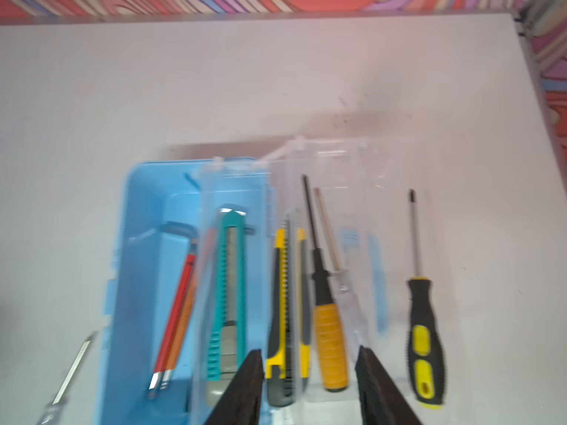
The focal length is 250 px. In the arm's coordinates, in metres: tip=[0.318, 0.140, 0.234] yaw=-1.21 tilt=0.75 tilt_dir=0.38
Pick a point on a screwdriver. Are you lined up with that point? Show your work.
Screwdriver: pixel (424, 350)
Where the gripper would land if it went straight down: (306, 327)
Offset right in the picture ≈ 0.086 m
Offset up in the picture ≈ -0.013 m
Picture right, in the arm's axes = (cos(yaw), sin(yaw)) = (cos(-1.21), sin(-1.21)) = (0.353, -0.936)
Picture up, in the arm's axes = (-sin(yaw), cos(yaw)) = (0.936, 0.353)
Move = offset right × picture right + offset up × picture up = 0.086 × (0.353, -0.936) + (-0.013) × (0.936, 0.353) = (0.018, -0.085) m
Target = tip + move = (0.318, 0.140) + (0.018, -0.085) = (0.336, 0.055) m
Distance to move = √(0.018² + (-0.085)²) = 0.087 m
Lined up (within 0.02 m)? 0.087 ≥ 0.02, so no
